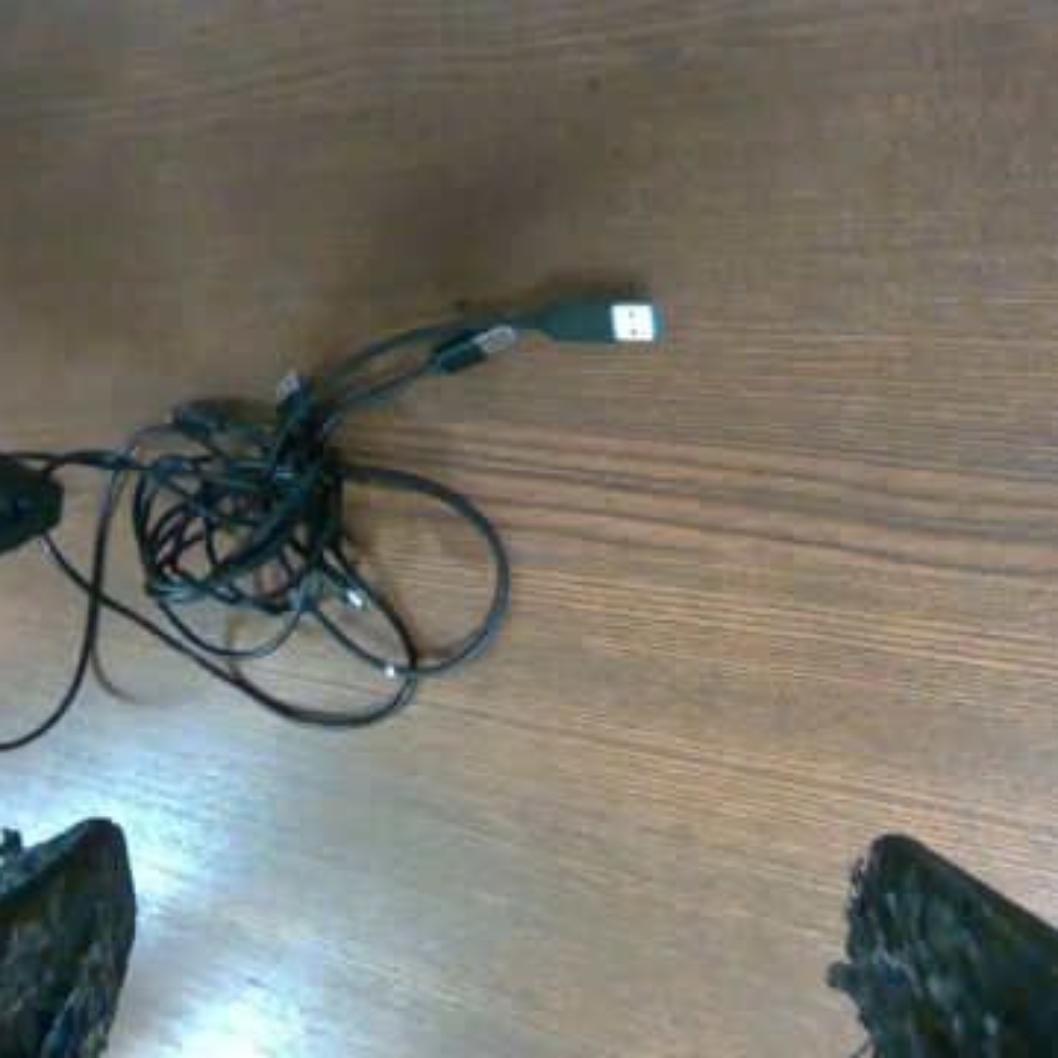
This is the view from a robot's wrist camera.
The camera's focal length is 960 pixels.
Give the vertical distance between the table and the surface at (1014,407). 0.000 metres
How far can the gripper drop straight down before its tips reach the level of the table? 0.226 metres
